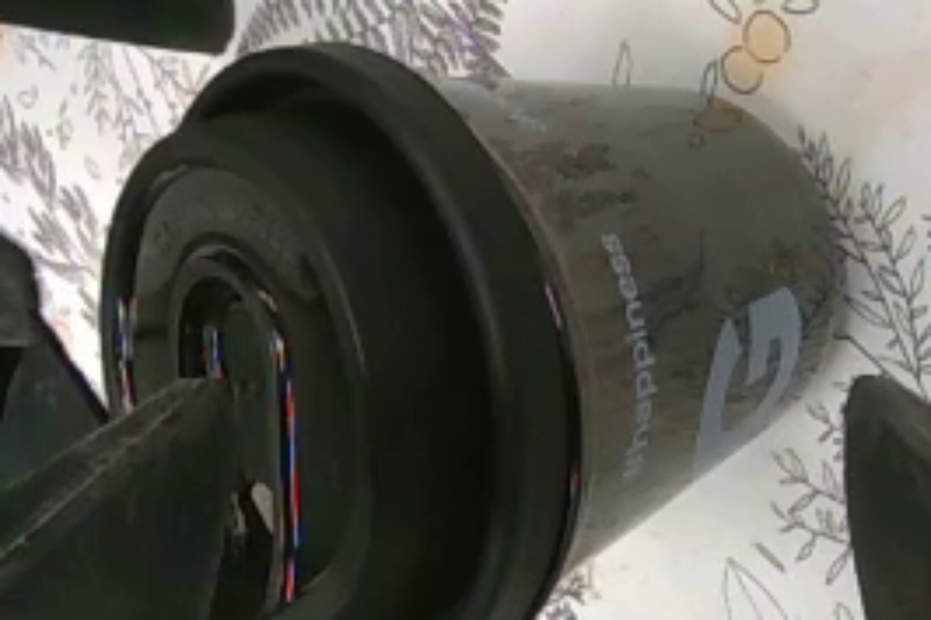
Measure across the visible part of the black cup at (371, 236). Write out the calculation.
Actual size ≈ 8.6 cm
Edge pixels: (228, 68), (621, 530)
Apparent size = √((621 − 228)² + (530 − 68)²) = 607 px
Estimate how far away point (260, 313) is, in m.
0.174
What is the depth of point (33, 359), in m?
0.452
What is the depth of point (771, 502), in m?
0.263
